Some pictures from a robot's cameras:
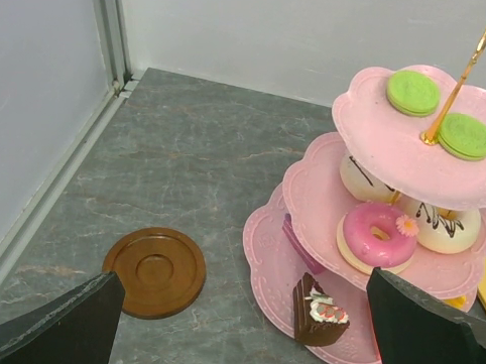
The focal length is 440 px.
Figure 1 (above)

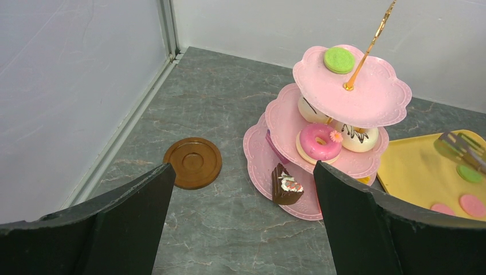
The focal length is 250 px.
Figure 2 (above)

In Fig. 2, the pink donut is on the right.
